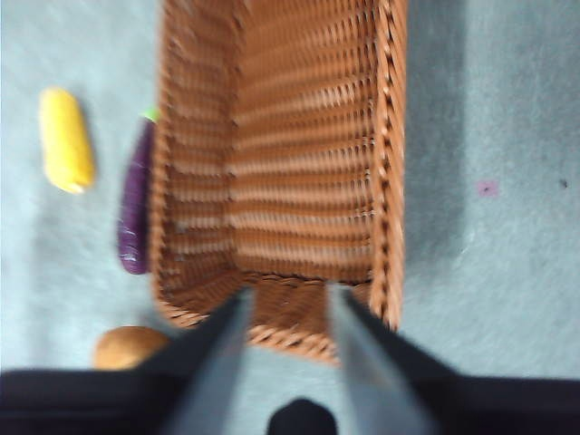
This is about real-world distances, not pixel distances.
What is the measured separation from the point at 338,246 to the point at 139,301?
241mm

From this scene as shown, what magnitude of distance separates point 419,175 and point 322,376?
0.157m

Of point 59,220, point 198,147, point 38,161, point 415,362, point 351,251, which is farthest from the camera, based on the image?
point 38,161

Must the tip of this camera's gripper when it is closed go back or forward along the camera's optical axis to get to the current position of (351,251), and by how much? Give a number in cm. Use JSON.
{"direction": "forward", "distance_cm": 14.5}

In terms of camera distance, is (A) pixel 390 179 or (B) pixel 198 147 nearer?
(A) pixel 390 179

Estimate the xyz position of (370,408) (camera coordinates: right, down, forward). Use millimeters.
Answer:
(16, 41, 88)

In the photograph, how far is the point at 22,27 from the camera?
0.588m

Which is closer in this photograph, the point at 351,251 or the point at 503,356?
the point at 503,356

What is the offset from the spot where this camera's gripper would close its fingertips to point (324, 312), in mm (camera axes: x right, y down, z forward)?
(15, 26, 111)

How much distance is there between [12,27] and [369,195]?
0.645 metres

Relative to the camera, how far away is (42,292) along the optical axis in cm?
52.5

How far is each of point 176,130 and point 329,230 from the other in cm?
12.8

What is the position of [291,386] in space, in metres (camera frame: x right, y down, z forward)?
(-0.004, 0.128, 0.308)

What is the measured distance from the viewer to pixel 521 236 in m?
0.226

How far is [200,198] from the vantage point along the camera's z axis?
0.297 meters

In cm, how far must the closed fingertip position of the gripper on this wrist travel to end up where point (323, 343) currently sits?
8.8

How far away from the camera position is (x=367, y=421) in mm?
90

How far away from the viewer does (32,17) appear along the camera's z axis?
1.873ft

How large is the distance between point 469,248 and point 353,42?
153 millimetres

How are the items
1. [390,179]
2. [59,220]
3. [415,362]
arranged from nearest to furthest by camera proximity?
[415,362], [390,179], [59,220]

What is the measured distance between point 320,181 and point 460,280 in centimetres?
10.9

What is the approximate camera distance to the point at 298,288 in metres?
0.272

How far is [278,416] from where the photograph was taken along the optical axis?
1.025ft

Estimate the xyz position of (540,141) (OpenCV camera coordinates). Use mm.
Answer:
(132, -41, 223)

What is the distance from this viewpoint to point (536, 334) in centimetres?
22.1

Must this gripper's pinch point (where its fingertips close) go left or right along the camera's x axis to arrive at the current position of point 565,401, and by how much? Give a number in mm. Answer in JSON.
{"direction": "right", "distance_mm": 35}

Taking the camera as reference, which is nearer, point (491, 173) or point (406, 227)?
point (491, 173)
